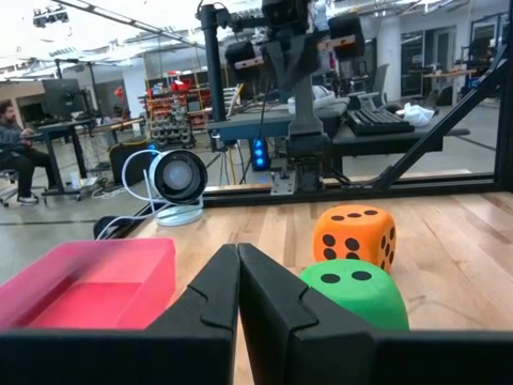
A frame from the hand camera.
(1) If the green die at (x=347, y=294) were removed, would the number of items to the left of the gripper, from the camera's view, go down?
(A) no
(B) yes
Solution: A
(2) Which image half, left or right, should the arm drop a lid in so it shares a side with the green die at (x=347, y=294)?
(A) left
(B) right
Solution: B
